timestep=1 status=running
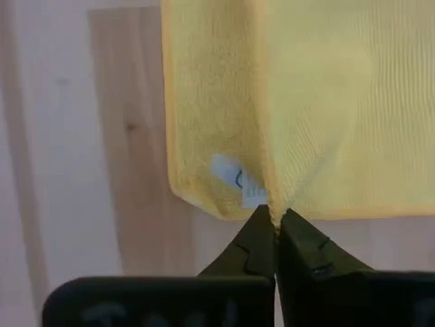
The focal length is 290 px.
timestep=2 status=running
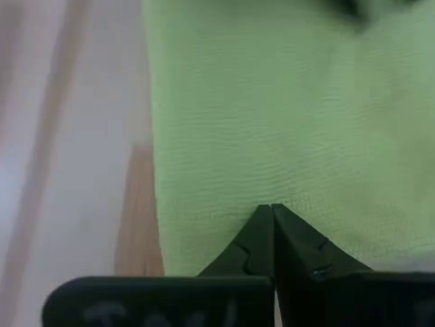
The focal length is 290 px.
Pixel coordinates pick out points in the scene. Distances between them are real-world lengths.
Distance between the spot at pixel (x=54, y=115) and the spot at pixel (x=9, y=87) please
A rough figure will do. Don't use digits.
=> Twenty-seven millimetres.
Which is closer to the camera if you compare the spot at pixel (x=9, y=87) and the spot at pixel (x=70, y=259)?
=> The spot at pixel (x=70, y=259).
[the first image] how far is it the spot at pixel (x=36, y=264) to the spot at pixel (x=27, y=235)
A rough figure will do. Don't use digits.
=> Fifteen millimetres.
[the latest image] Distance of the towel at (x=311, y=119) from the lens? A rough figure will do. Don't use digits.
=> One hundred twenty-four millimetres.
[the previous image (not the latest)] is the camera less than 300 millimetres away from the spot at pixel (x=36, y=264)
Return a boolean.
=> True
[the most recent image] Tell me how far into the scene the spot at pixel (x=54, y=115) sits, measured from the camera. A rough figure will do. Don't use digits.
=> One hundred thirty-eight millimetres.
